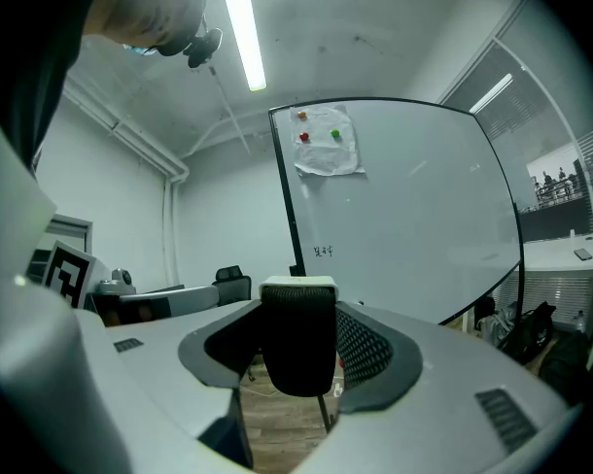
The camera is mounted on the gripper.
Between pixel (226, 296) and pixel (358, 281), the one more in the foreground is pixel (358, 281).
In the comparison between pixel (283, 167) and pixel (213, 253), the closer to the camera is pixel (283, 167).
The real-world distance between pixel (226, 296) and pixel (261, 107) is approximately 281.1 cm.
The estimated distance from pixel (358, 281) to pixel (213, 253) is 215.2 cm.
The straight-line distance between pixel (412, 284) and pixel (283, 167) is 49.2 cm.
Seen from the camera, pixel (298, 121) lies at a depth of 39.6 cm.
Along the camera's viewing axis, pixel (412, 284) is 33.5 cm out.
